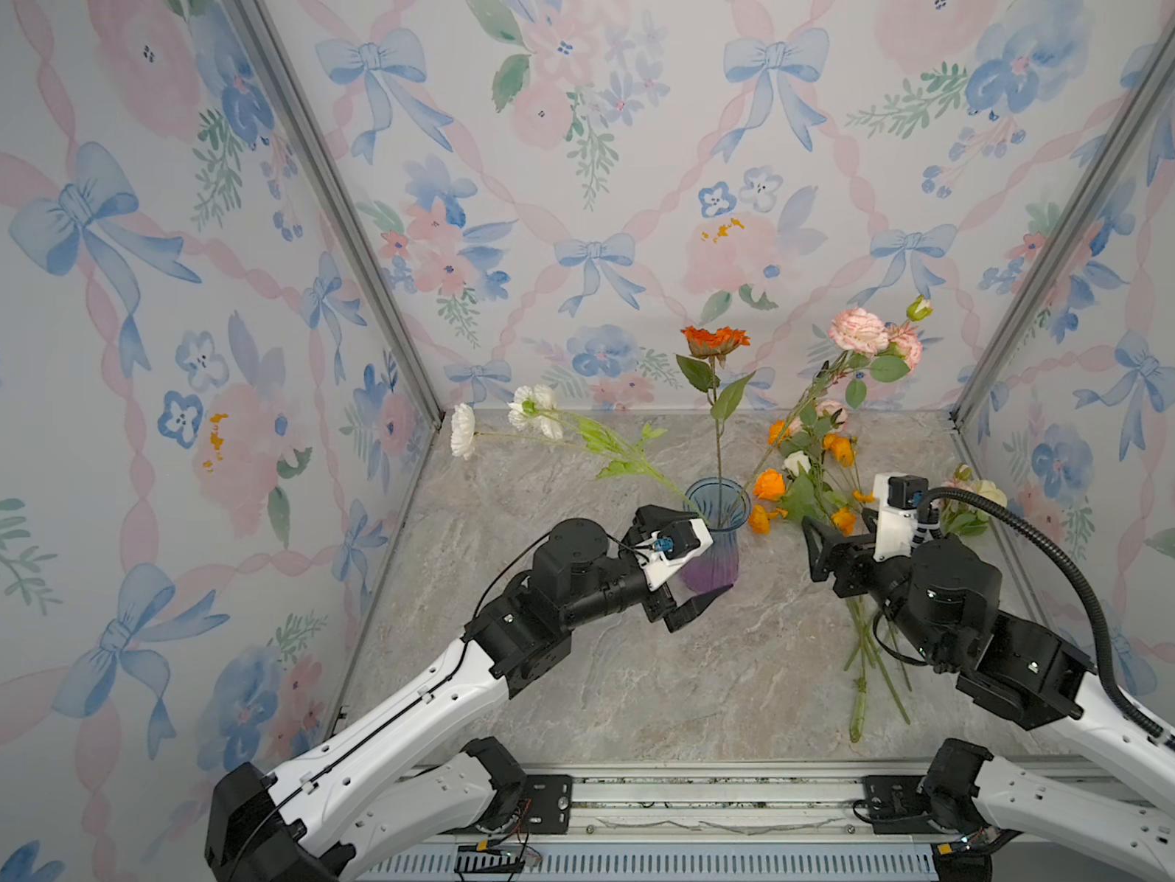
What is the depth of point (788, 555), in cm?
101.3
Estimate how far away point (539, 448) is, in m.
1.17
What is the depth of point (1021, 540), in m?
1.08
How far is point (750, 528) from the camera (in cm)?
104.4
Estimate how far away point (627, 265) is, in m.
1.00
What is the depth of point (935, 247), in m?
0.97
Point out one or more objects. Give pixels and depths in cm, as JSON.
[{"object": "white rose flower stem", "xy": [791, 461], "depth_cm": 110.6}, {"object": "white lisianthus flower stem", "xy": [537, 418], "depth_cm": 70.3}, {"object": "pink carnation flower spray", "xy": [862, 343], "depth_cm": 70.3}]
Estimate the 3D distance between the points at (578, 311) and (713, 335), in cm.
42.3
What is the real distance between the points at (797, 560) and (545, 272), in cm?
70.2
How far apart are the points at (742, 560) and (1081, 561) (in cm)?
56.0
